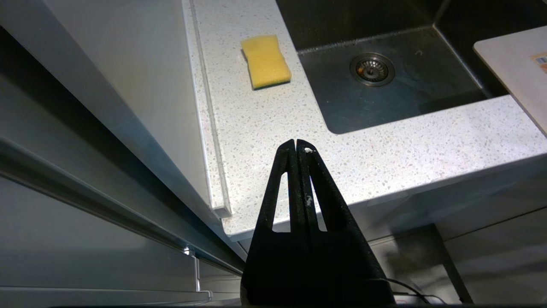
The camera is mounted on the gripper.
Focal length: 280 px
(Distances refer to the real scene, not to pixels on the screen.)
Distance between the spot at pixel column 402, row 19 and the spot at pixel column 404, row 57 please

11.4 cm

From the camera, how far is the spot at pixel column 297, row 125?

38.6 cm

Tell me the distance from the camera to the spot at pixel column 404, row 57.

74.0 cm

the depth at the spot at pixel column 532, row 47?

47.4 cm

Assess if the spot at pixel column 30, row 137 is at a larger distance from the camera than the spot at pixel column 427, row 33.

no

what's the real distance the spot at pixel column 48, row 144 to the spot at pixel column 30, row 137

1.0 cm

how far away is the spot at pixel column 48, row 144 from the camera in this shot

13.7 cm

